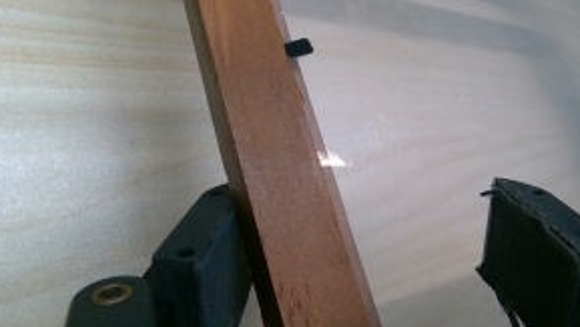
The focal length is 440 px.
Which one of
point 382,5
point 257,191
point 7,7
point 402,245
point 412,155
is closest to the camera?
point 257,191

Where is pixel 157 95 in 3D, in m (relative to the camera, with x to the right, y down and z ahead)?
(-0.039, -0.020, 0.137)

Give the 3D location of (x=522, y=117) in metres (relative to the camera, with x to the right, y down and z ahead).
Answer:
(0.127, -0.025, 0.227)

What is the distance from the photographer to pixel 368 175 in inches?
6.26

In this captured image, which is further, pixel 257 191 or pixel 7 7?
pixel 7 7

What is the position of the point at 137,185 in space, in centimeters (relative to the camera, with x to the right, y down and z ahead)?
(-4.1, 0.6, 12.2)

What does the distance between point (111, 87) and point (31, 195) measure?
0.125 ft

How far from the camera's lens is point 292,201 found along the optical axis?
8.1 cm

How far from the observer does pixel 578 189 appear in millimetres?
220

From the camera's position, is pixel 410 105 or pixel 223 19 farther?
pixel 410 105

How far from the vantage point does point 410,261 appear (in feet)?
0.491

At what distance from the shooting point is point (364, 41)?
19.3 cm

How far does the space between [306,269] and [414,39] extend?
0.167 metres

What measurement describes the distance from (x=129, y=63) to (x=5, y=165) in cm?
4.5

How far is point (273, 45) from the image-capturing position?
9.4 cm

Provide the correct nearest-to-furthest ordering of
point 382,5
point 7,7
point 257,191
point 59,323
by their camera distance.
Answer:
point 257,191 < point 59,323 < point 7,7 < point 382,5

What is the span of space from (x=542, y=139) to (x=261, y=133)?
202 millimetres

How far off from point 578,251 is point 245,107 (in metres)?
0.063

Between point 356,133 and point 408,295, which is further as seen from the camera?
point 356,133

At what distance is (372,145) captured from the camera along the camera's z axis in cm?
16.7

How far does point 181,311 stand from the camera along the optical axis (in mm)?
68

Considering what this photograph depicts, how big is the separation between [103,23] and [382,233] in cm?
11.1

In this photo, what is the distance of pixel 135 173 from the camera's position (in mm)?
123
